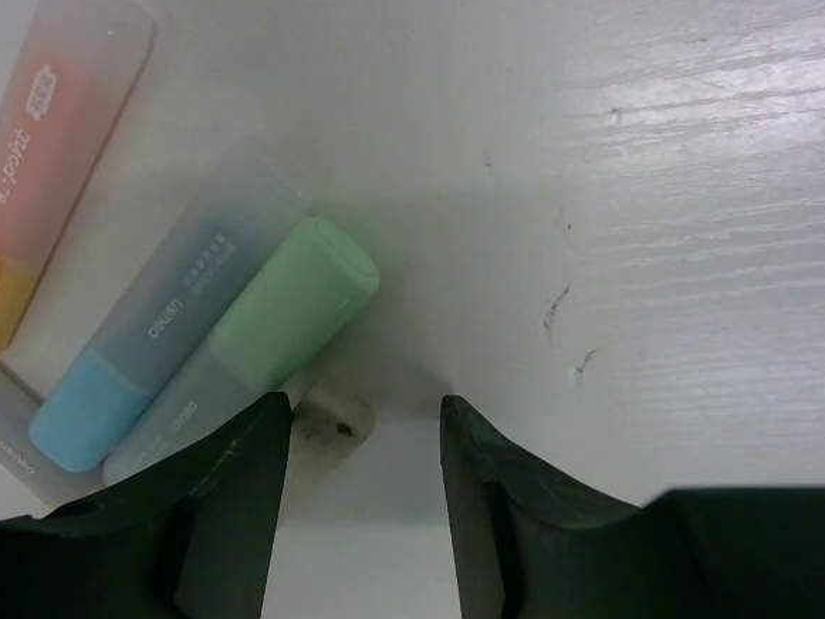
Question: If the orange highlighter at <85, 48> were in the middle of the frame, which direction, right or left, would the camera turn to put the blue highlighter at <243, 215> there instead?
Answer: right

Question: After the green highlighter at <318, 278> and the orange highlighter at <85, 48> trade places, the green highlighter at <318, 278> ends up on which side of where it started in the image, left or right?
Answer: left

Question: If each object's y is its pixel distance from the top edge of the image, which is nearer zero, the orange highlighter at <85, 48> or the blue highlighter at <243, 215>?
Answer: the orange highlighter

